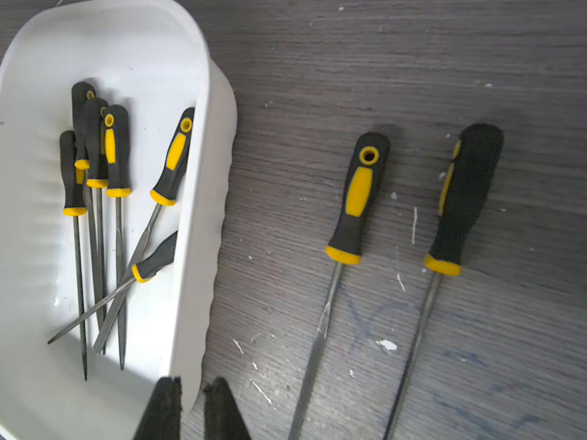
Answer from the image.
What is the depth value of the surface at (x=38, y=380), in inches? Around 8 in.
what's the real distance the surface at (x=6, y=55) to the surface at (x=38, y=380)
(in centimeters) Around 21 cm.
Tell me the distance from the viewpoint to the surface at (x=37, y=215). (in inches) Around 9 in.
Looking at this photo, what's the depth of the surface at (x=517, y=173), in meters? Around 0.18 m.
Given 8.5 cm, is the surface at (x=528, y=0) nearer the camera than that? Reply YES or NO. NO.
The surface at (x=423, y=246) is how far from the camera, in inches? Around 7 in.
